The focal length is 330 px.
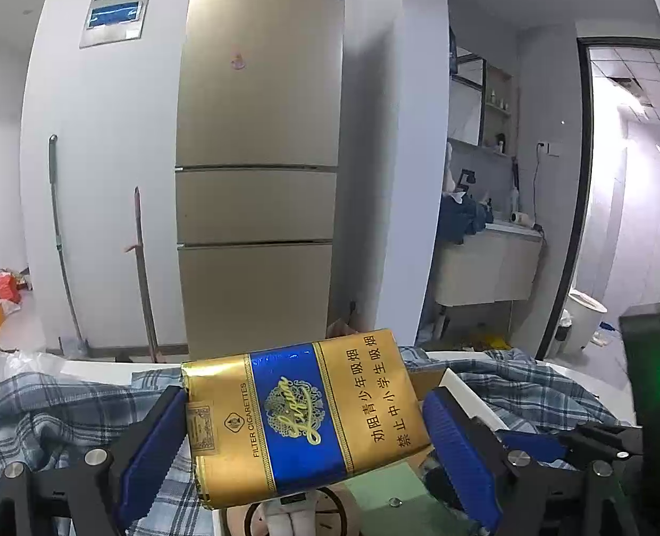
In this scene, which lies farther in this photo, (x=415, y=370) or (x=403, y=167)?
(x=403, y=167)

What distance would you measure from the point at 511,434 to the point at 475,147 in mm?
1905

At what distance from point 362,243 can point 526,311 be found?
4.228 feet

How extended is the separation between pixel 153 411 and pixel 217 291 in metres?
1.00

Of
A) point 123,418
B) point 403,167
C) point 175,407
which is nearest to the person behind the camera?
point 175,407

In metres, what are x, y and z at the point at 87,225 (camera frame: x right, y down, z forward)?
(-1.124, -0.232, 1.217)

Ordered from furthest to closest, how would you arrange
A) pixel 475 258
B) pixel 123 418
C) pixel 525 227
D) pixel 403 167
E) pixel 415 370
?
1. pixel 525 227
2. pixel 475 258
3. pixel 403 167
4. pixel 415 370
5. pixel 123 418

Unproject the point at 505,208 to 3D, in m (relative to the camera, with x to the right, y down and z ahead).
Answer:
(1.114, -0.396, 1.843)

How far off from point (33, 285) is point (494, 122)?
280.6 cm

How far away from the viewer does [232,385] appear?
105mm

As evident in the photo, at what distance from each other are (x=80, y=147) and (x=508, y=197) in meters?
2.38

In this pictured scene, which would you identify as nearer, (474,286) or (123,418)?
(123,418)

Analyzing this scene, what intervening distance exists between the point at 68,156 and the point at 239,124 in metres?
0.95

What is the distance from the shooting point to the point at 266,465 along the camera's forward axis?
0.09m

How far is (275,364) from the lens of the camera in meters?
0.11

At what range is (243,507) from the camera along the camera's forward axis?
0.15 meters

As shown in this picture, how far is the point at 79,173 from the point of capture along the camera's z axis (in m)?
1.14

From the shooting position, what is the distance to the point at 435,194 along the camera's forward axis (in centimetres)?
127.5

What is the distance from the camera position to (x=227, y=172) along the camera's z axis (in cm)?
93.9

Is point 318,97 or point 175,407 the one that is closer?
point 175,407

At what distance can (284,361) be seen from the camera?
0.374 feet

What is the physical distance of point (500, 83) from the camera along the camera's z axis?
1.66 m

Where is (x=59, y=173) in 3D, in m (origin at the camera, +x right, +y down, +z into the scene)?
(-1.242, -0.489, 1.095)
